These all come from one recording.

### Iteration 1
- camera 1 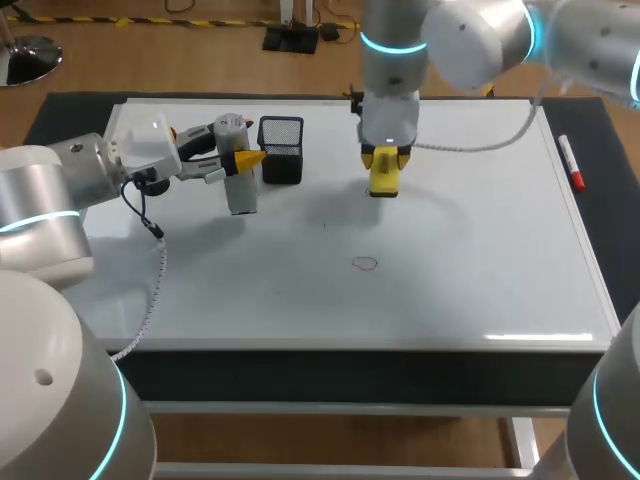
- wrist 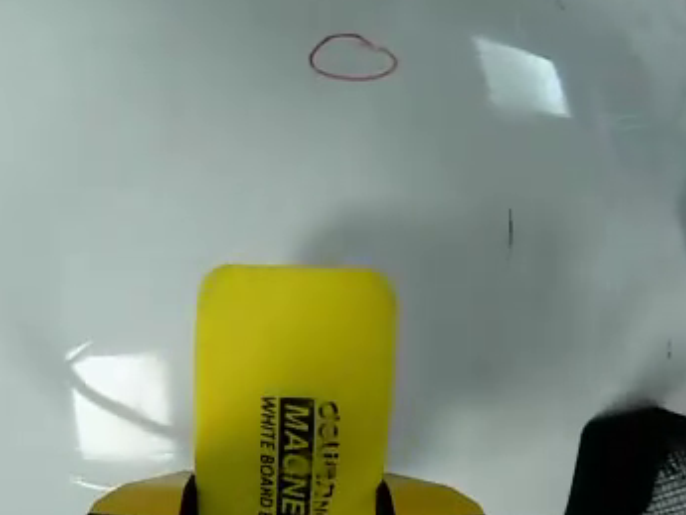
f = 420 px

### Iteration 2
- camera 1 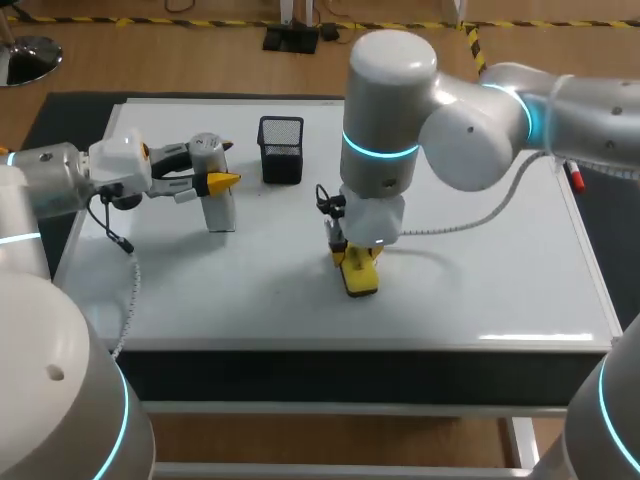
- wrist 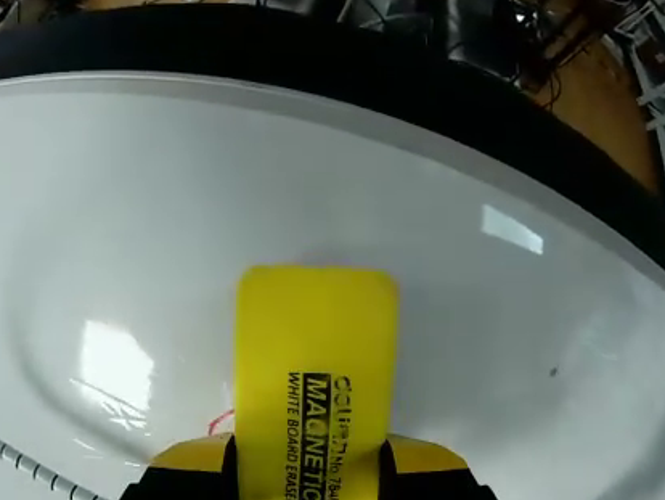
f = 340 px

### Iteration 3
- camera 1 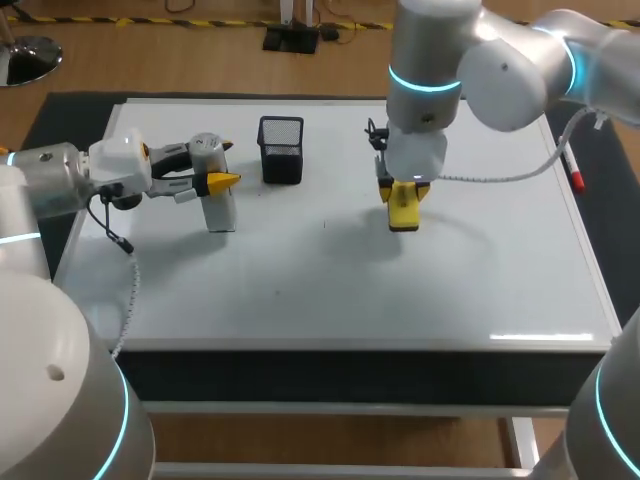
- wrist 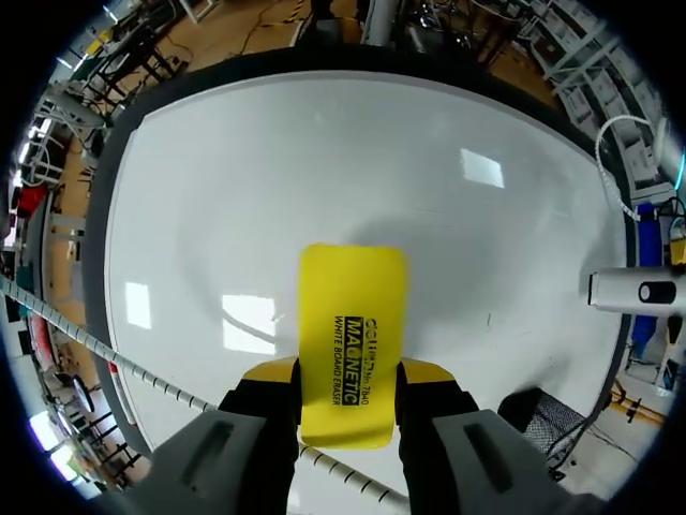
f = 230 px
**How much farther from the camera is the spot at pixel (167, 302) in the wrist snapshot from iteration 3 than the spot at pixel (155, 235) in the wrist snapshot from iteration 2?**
33 mm

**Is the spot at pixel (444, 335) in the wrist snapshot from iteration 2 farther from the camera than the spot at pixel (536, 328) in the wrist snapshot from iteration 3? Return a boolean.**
false

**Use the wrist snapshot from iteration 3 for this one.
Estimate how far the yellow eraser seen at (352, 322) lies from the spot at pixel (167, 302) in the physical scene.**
about 197 mm

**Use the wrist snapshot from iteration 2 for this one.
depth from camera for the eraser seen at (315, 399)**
about 87 mm

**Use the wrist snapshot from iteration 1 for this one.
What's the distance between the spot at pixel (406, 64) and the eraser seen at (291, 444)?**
about 176 mm

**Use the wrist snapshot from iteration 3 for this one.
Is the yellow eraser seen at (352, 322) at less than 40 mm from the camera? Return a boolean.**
false

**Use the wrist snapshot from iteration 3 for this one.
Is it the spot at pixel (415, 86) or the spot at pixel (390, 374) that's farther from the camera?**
the spot at pixel (415, 86)

